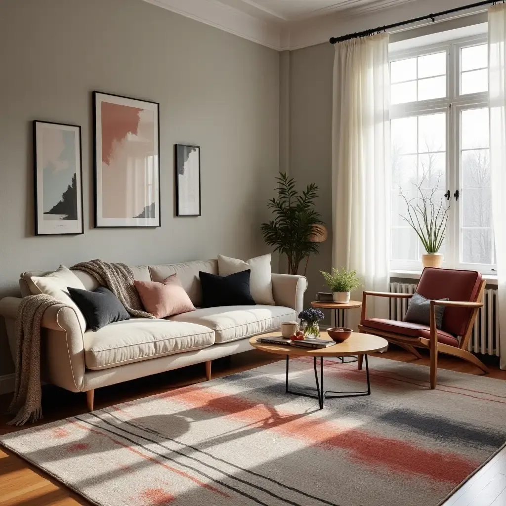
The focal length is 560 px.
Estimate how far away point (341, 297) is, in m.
5.020
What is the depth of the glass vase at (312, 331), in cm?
364.6
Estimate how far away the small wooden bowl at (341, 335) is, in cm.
361.1
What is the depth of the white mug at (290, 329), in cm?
365.0
